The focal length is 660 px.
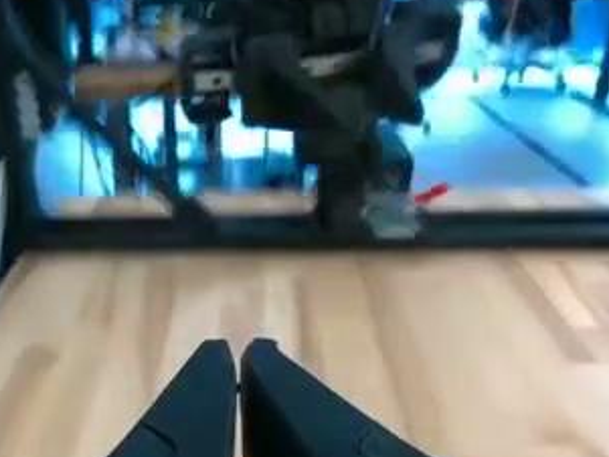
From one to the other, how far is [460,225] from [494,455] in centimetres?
36.3

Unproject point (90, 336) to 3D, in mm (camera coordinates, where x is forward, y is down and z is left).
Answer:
(579, 99, 196)

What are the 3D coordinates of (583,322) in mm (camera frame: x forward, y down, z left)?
(635, 85, -244)

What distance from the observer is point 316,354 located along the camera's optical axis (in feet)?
1.868

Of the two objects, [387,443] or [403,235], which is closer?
[387,443]

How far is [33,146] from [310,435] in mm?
691

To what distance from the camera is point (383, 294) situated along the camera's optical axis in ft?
2.207

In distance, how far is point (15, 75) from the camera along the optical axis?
64.8cm

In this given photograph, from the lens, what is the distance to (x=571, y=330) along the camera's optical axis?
0.623 m

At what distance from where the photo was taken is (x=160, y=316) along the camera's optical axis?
614 millimetres

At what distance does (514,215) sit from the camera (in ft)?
2.695

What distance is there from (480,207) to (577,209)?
10.7 cm

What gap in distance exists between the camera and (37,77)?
2.138 feet

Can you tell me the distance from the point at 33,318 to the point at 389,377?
1.091ft

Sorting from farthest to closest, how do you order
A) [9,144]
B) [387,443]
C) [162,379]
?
[9,144] → [162,379] → [387,443]

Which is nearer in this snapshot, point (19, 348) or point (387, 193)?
point (19, 348)

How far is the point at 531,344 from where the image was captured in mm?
599

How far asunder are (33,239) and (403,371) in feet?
1.431

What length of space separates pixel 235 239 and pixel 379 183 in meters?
0.168

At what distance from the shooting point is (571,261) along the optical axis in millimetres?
749

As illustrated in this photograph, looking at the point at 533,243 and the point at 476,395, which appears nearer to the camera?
the point at 476,395

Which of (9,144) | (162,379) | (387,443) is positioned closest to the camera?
(387,443)

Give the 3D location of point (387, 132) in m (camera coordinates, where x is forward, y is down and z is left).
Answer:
(0.721, -0.099, -0.082)
